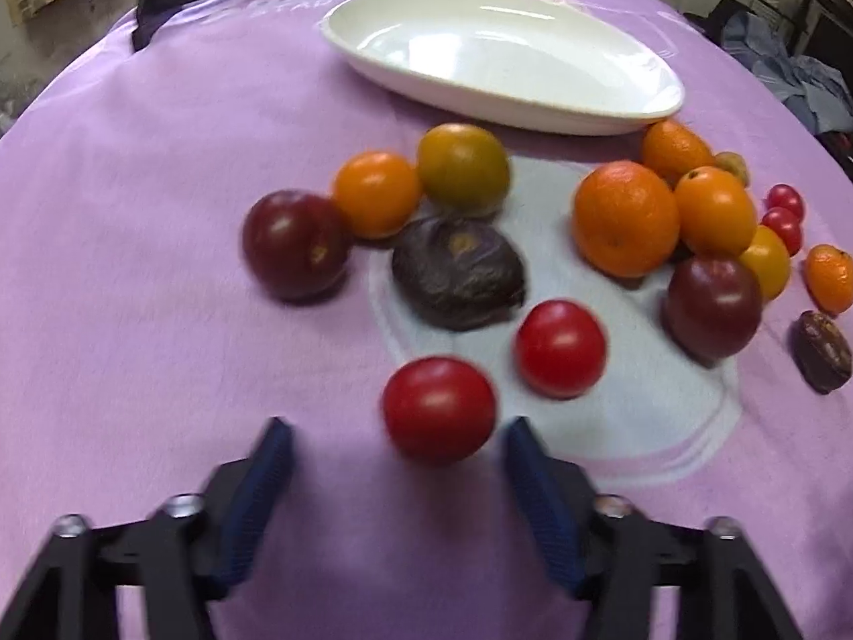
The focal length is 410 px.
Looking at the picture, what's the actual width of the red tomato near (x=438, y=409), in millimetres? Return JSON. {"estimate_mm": 31}
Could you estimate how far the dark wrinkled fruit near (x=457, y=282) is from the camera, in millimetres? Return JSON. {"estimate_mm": 129}
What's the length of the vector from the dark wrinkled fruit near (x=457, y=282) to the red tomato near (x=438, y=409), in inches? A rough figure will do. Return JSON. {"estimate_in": 2}
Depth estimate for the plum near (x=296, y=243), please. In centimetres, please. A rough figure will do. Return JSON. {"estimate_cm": 13}
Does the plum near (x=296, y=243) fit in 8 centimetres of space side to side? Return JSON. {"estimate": true}
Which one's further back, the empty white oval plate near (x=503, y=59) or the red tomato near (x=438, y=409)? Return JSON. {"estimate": "empty white oval plate"}
